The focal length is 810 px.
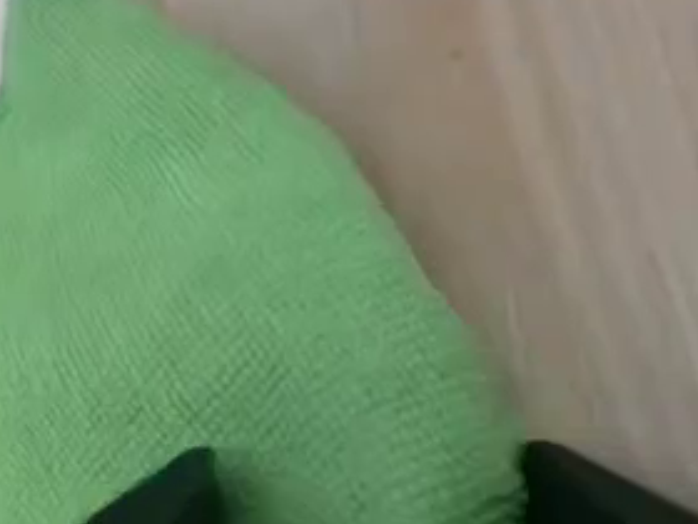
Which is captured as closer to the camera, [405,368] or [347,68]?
[405,368]

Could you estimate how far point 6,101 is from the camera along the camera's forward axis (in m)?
0.167

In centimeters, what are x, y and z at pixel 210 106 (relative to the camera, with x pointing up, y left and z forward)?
(2.6, 2.4, 13.7)

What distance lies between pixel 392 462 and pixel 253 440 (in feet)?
0.067

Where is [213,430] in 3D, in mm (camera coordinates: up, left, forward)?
(-24, 19, 111)

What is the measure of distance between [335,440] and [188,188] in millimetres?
51

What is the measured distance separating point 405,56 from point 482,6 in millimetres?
15

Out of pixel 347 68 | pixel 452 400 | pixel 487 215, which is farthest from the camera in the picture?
pixel 347 68

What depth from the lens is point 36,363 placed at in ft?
0.438

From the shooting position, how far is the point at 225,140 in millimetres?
132

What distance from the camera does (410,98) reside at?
138mm

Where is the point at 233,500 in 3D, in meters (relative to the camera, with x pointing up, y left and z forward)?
(-0.032, 0.016, 0.106)

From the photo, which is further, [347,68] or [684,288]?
[347,68]

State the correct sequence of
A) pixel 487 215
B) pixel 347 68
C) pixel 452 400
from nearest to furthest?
pixel 452 400 → pixel 487 215 → pixel 347 68

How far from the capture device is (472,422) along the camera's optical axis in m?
0.102

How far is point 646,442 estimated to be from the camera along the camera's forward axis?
105 millimetres

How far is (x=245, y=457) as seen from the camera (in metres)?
0.108

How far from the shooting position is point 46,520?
122 millimetres

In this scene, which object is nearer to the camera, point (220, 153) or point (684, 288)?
point (684, 288)

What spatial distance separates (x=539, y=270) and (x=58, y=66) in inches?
4.01

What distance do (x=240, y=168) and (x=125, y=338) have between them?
32 mm

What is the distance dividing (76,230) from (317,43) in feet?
0.182

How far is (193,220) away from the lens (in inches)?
5.03
